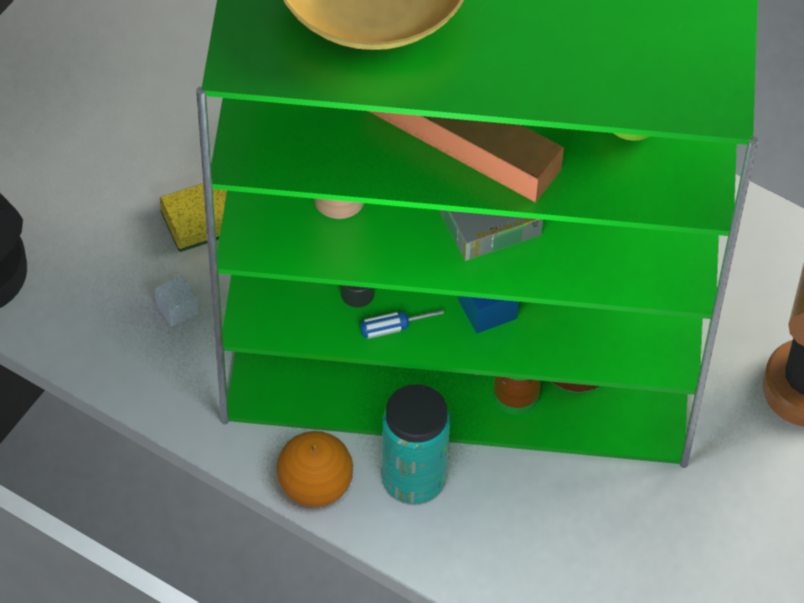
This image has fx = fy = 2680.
Tell me the distance from the viewpoint to the block near 176,301. Reply in plain English.
The block near 176,301 sits 3.03m from the camera.

Compare the jar near 414,444 with the spot at pixel 72,61: which one is closer to the camera? Reply in plain English.
Of the jar near 414,444 and the spot at pixel 72,61, the shallower in depth is the jar near 414,444.

Is the spot at pixel 313,38 at a shallower depth than the spot at pixel 540,382? True or false?
true

What distance is the screwdriver near 389,323 from the camera at? Reply in plain English.
The range from the camera to the screwdriver near 389,323 is 2.85m.

Please give distance of the screwdriver near 389,323 from the block near 176,301. Reply in plain English.
The segment joining the screwdriver near 389,323 and the block near 176,301 has a length of 0.30m.

Checking: how far is the spot at pixel 296,168 from my camera right now? Reply in plain English.
The camera sees the spot at pixel 296,168 at a depth of 2.62m.

Tell me if the spot at pixel 188,237 is beyond 2.1m from the camera. True or false?
true

